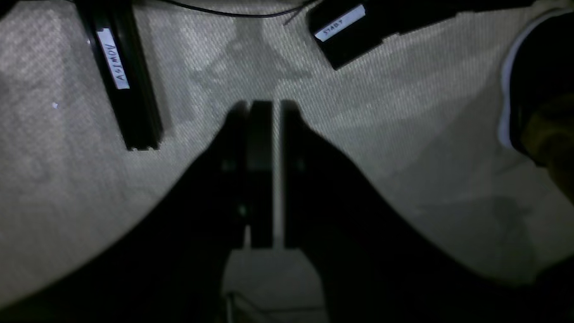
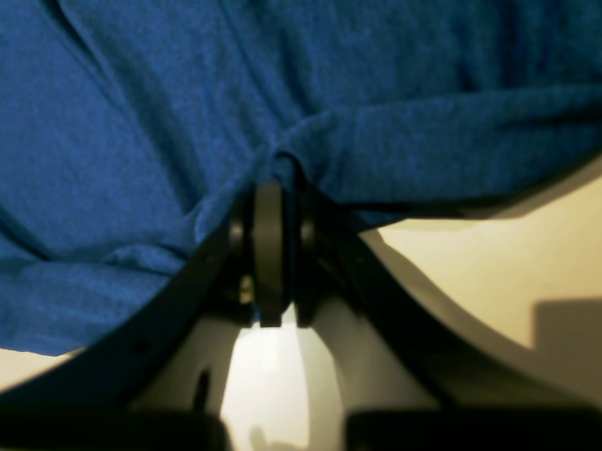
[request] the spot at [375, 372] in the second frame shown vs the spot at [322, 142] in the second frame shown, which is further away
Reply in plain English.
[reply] the spot at [322, 142] in the second frame shown
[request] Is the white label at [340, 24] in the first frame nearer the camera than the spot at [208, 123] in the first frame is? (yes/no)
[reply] yes
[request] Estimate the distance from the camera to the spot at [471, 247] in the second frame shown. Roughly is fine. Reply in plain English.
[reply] I'd say 4 inches.
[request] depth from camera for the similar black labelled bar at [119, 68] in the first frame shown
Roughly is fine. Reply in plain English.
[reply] Approximately 21 inches.
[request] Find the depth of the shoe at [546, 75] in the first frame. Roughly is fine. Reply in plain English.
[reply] It's 22 inches away.
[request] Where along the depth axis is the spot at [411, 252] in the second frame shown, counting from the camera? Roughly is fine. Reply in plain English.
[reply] That's 5 inches.
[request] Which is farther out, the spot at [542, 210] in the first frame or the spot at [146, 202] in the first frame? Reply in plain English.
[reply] The spot at [542, 210] in the first frame, by depth.
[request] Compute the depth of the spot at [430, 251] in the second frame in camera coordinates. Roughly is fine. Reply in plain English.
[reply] It's roughly 4 inches from the lens.
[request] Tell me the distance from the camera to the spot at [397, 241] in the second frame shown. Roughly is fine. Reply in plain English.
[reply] The spot at [397, 241] in the second frame shown sits about 5 inches away.
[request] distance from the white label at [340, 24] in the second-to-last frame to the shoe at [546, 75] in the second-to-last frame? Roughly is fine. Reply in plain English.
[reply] Roughly 14 inches.
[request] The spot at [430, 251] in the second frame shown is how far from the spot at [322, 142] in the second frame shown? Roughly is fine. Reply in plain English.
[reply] Estimated: 2 inches.
